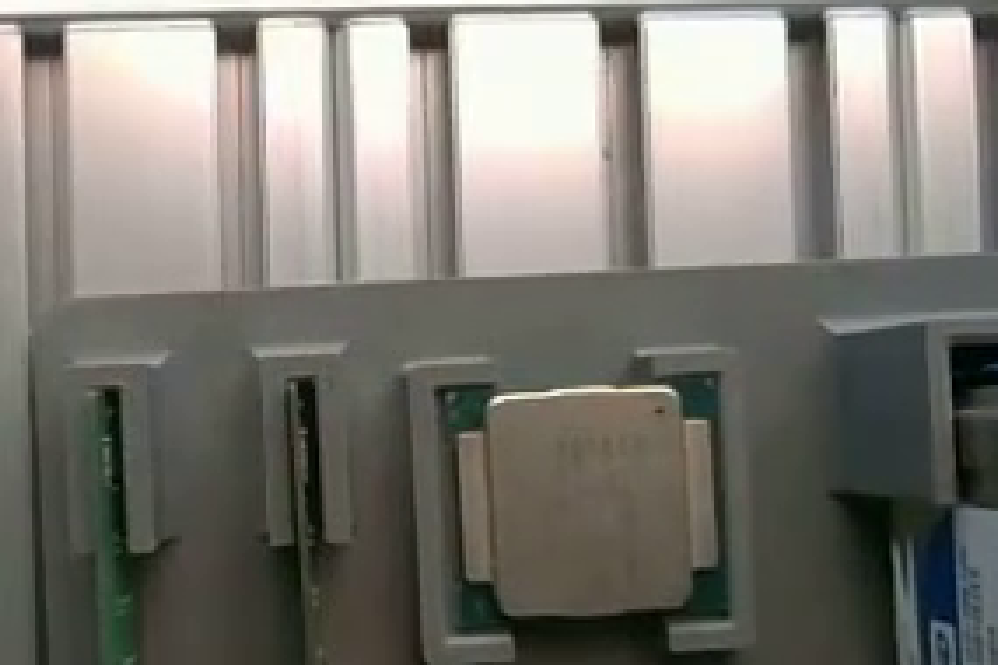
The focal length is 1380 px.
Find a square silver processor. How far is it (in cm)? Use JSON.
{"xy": [583, 460], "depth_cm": 26.3}
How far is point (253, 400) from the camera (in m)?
0.276
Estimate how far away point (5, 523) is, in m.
0.279
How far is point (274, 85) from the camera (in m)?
0.285
